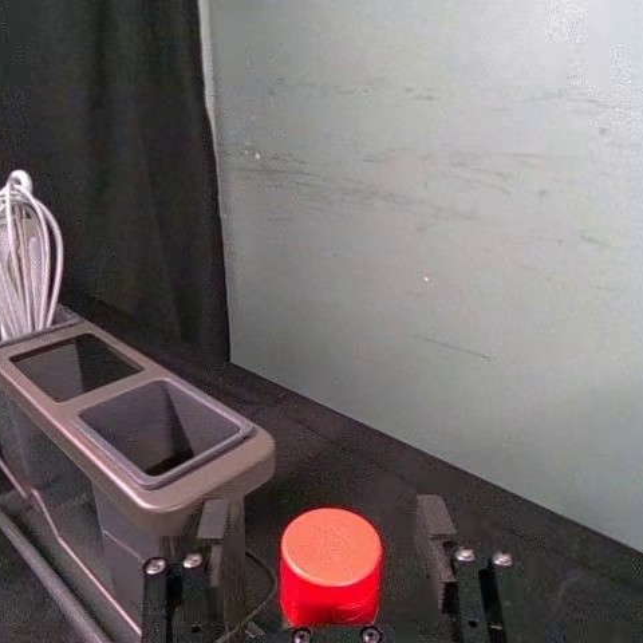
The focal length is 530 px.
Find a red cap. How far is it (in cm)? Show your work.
Position in the image: (331, 565)
Edges: (280, 566), (381, 566)
Size in the image = 381 − 280 = 101 px
True size ≈ 2.8 cm
Distance from the camera = focal length × true size / size in the image = 530 × 2.8 / 101 = 14.7 cm
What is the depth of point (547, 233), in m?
0.610
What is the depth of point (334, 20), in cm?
69.9
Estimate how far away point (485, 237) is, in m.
0.661
